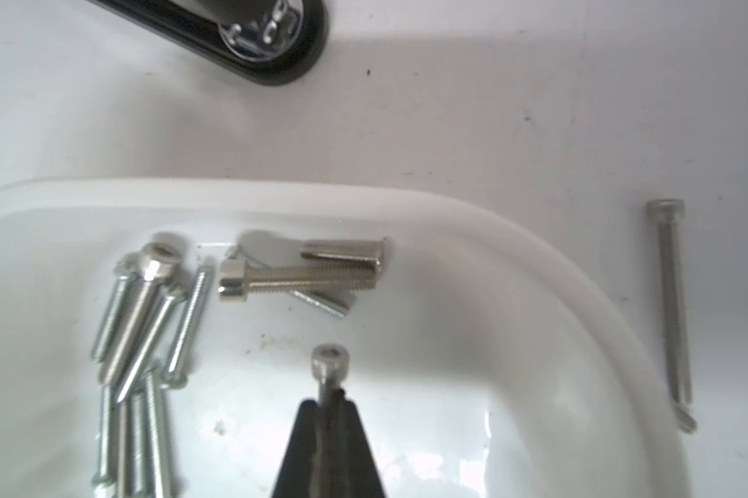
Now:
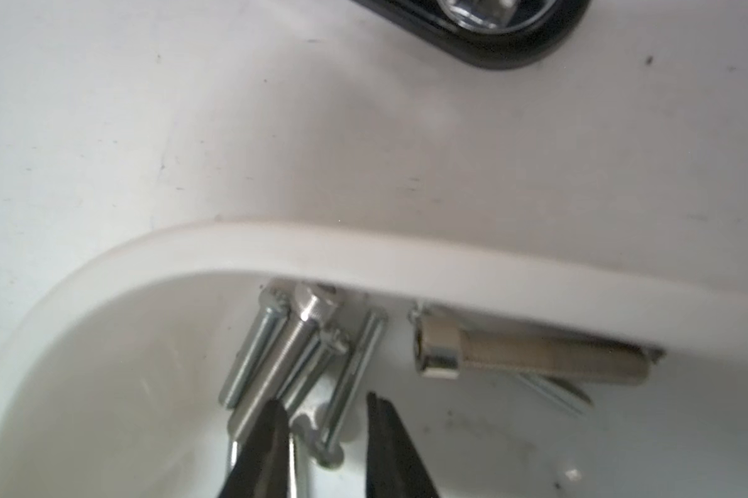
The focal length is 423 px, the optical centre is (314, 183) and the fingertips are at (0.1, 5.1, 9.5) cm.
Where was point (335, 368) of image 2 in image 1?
[176, 315]
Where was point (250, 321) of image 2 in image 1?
[110, 289]
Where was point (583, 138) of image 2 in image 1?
[333, 127]
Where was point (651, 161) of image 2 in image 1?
[375, 138]
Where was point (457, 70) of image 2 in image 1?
[250, 88]
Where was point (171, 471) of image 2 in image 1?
[52, 410]
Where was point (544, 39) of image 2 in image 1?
[298, 61]
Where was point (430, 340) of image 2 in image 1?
[225, 274]
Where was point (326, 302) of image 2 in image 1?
[165, 264]
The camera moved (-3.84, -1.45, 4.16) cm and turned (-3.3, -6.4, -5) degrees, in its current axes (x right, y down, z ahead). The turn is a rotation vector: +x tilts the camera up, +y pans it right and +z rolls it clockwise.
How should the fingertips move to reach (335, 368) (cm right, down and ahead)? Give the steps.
In image 1: (176, 315)
Lens distortion: small
Without the rotation = (176, 315) rotated by (3.3, 6.4, 5) degrees = (219, 275)
Disparity in x = 219 − 335 = -116 px
Pixels from centre = 219 − 314 = -95 px
Depth = (focal length × move right − pixels from centre × move ahead) ÷ disparity = (423 × (-3.84) − (-95) × 4.16) ÷ (-116) = (-1624.32 − (-395.2)) ÷ (-116) = -1229.12 ÷ (-116) = 10.6 cm
Right of the camera ≈ 0.5 cm
Down from the camera ≈ 4.3 cm
From the fingertips = (right, down, depth) − fingertips = (0.5, 4.3, 10.6) − (0.1, 5.1, 9.5) = (0.4, -0.8, 1.1) cm
Between the fingers? maybe
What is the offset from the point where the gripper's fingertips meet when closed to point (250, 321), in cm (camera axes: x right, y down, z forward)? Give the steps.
In image 1: (110, 289)
Lens distortion: small
Without the rotation = (110, 289) rotated by (3.3, 6.4, 5) degrees = (161, 244)
Disparity in x = 161 − 250 = -89 px
Pixels from centre = 161 − 314 = -153 px
Depth = (focal length × move right − pixels from centre × move ahead) ÷ disparity = (423 × (-3.84) − (-153) × 4.16) ÷ (-89) = (-1624.32 − (-636.48)) ÷ (-89) = -987.84 ÷ (-89) = 11.1 cm
Right of the camera ≈ -1.7 cm
Down from the camera ≈ 3.4 cm
From the fingertips = (right, down, depth) − fingertips = (-1.7, 3.4, 11.1) − (0.1, 5.1, 9.5) = (-1.8, -1.7, 1.6) cm
Between the fingers? no
